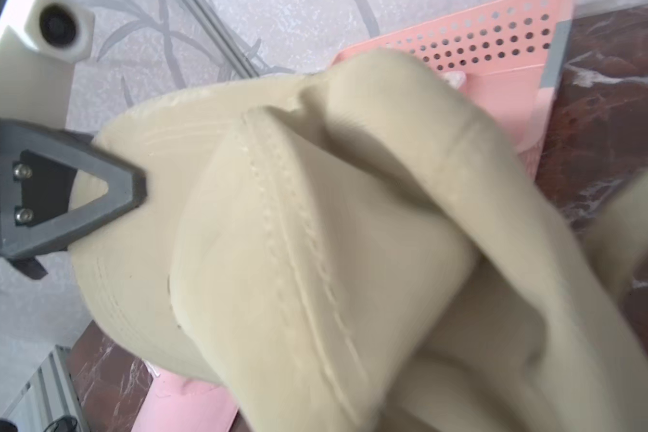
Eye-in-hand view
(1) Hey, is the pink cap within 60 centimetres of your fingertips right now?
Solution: Yes.
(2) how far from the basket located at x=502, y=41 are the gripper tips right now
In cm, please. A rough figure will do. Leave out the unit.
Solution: 43
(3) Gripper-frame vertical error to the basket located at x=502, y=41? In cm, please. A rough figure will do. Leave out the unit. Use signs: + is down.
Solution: -9
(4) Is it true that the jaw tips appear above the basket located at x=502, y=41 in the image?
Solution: No.
